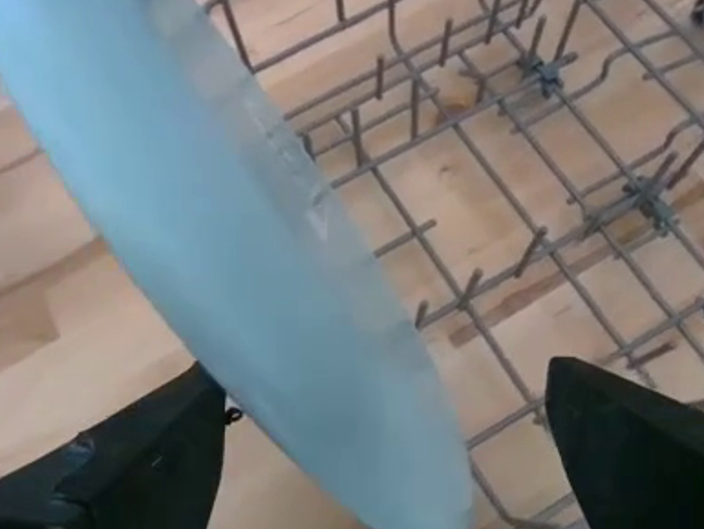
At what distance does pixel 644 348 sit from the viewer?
1.167 feet

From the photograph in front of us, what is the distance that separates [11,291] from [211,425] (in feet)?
1.084

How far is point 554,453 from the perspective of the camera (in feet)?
1.107

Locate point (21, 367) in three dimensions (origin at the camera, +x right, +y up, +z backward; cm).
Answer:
(-20.1, -6.2, -34.8)

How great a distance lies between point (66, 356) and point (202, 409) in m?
0.306

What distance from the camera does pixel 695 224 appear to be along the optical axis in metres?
0.379

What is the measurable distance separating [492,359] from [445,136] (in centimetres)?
14.9

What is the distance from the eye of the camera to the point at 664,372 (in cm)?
35.1

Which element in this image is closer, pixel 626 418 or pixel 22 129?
pixel 626 418

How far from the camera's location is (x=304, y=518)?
32.6 cm

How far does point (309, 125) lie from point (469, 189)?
112 millimetres

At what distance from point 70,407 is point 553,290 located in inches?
11.75

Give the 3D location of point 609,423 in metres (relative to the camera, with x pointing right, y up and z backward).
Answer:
(0.037, -0.023, -0.086)

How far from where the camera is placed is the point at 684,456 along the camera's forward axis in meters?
0.071

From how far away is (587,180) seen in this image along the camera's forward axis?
388mm

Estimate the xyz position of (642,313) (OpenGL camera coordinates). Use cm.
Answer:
(17.5, -3.0, -36.2)

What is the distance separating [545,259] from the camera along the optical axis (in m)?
0.372

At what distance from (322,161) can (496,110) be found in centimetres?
12.2

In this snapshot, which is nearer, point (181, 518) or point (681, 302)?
point (181, 518)

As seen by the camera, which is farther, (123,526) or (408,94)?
(408,94)

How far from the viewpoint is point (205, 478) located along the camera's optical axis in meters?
0.091
